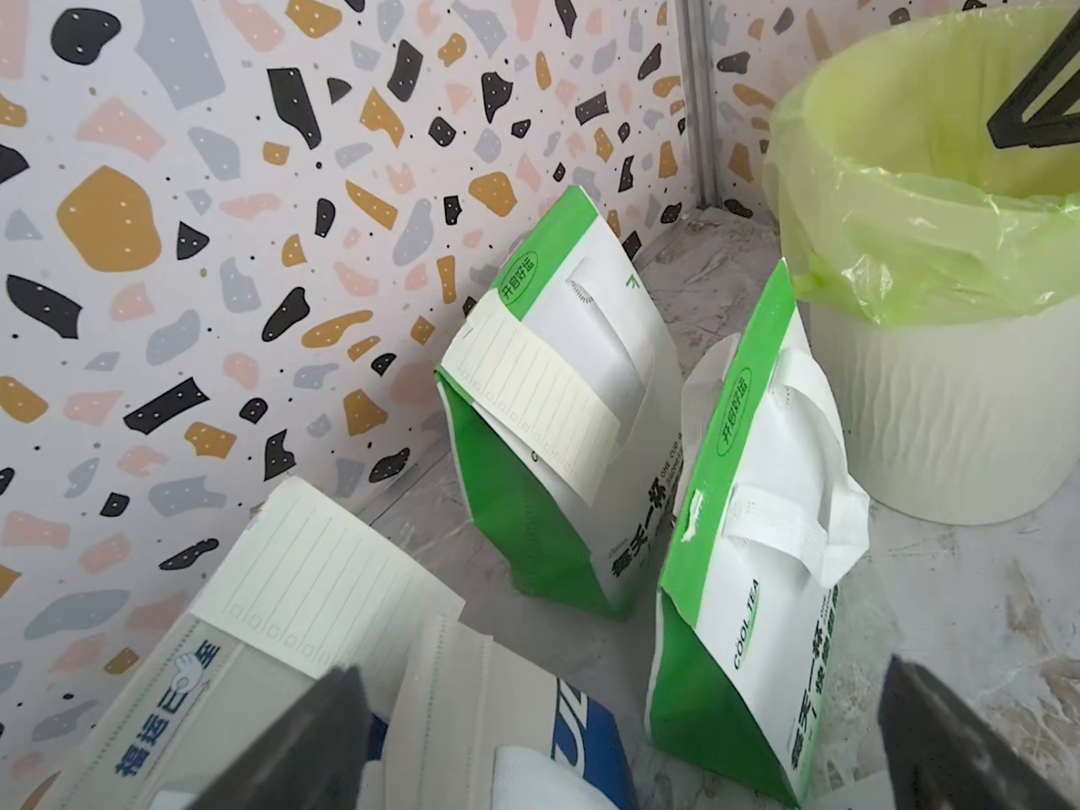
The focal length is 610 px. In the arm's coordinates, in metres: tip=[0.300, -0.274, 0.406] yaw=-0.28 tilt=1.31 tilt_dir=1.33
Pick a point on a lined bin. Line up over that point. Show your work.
Lined bin: at (995, 404)
Where the gripper would land: below the image
Error right in the image ≈ 0.196 m
Error up in the image ≈ 0.225 m
Image right, in the arm's axes = (cos(yaw), sin(yaw)) = (cos(-0.28), sin(-0.28)) = (0.961, -0.276)
Image up, in the arm's axes = (-sin(yaw), cos(yaw)) = (0.276, 0.961)
Move = error right × image right + error up × image up = 0.196 × (0.961, -0.276) + 0.225 × (0.276, 0.961) = (0.250, 0.162) m
Target = tip + move = (0.300, -0.274) + (0.250, 0.162) = (0.550, -0.112) m
Length of the move = √(0.250² + 0.162²) = 0.298 m
Lined up before moving (within 0.02 m)? 0.298 ≥ 0.02, so no
